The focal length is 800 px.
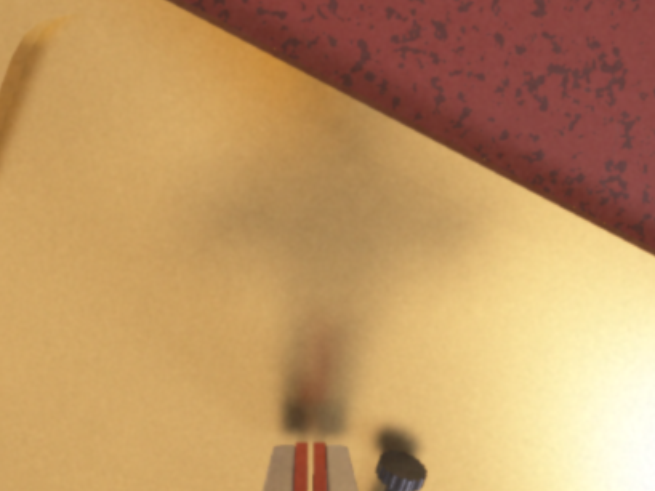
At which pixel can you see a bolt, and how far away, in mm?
[399, 482], 148 mm

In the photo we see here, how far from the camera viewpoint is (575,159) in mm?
141

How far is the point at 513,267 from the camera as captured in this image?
0.474 ft

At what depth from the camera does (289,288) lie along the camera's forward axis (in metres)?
0.15

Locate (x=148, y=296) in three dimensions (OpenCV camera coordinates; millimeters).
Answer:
(-33, 9, 148)

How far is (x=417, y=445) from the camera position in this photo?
15.7 centimetres

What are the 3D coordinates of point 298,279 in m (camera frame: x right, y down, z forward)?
(-0.005, 0.006, 0.146)

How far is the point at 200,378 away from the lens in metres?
0.15

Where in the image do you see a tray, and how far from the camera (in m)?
(289,303), 0.148 m

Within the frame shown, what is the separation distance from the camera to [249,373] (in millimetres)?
152

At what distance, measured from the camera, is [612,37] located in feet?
0.44

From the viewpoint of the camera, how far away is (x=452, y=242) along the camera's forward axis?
5.64 inches
